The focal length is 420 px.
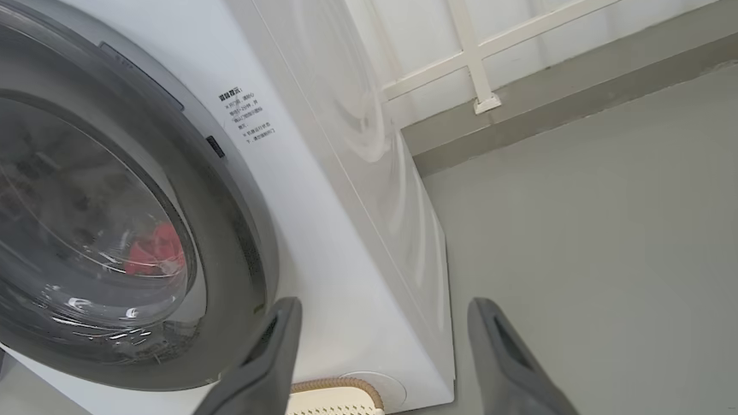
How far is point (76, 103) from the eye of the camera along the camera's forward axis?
0.375 metres

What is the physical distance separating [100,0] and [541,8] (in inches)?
48.78

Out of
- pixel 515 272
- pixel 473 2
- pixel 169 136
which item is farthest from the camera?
pixel 473 2

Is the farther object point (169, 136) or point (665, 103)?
point (665, 103)

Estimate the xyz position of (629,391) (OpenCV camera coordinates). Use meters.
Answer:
(0.343, 0.239, 0.507)

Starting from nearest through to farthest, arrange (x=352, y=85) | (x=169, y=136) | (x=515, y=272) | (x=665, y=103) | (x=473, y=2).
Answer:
(x=169, y=136) → (x=352, y=85) → (x=515, y=272) → (x=665, y=103) → (x=473, y=2)

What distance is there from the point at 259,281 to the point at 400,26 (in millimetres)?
1116

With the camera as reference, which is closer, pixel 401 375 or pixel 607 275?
pixel 401 375

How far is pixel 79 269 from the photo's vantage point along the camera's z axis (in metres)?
0.569

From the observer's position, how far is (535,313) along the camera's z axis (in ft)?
2.266

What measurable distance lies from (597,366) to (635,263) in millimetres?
219

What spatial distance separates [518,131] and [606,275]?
63.9 centimetres

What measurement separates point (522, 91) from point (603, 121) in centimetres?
29.6

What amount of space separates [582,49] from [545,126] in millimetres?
354

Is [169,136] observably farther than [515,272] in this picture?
No

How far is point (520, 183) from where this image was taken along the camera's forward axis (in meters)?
1.060

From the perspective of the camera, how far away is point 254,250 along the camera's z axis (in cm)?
40.7

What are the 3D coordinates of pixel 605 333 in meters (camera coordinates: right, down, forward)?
(0.357, 0.187, 0.598)

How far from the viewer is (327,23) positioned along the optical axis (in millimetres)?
602

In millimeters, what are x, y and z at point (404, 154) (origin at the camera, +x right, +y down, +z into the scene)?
(69, -99, 841)

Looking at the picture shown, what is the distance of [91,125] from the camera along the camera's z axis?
38.6 centimetres

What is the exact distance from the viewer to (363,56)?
775 millimetres

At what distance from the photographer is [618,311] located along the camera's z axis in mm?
620
